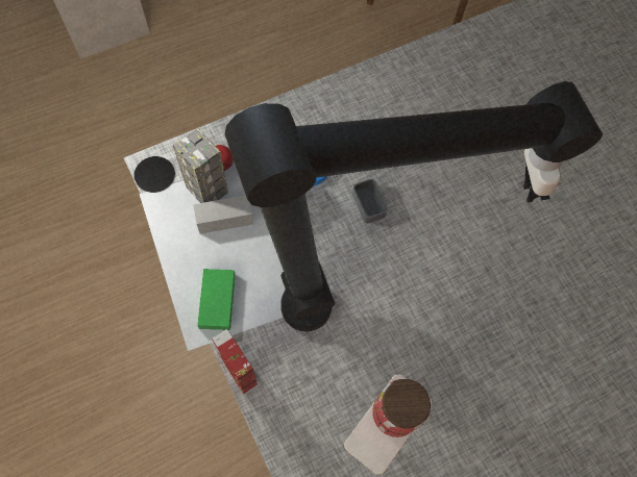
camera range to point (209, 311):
1.43 meters.
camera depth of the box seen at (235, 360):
1.24 meters.
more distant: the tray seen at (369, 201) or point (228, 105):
Point (228, 105).
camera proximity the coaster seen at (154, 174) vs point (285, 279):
Point (285, 279).
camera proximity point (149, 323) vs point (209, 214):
Point (209, 214).
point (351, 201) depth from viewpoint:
1.57 meters.
